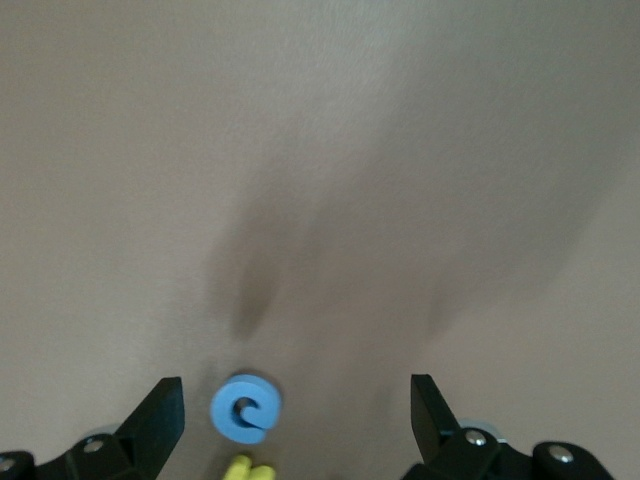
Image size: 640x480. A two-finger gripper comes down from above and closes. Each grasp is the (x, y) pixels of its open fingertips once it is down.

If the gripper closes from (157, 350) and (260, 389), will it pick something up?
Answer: No

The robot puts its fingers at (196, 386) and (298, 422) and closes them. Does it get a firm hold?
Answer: Yes

